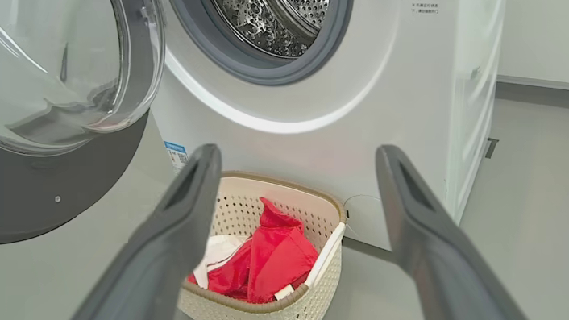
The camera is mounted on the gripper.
1. What margin of depth does the spot at pixel (x=510, y=78) have over the spot at pixel (x=34, y=301)?
A) 18.2cm B) 25.8cm C) 12.8cm
B
2. what depth is the spot at pixel (x=228, y=82) at
A) 7.8cm B) 63.9cm C) 15.7cm D) 31.7cm
B
3. depth of the spot at pixel (x=305, y=13)
A) 93.6cm B) 54.5cm
B
4. Camera-to-spot at pixel (x=25, y=274) range?
A) 77.7cm B) 55.2cm C) 109.4cm
A
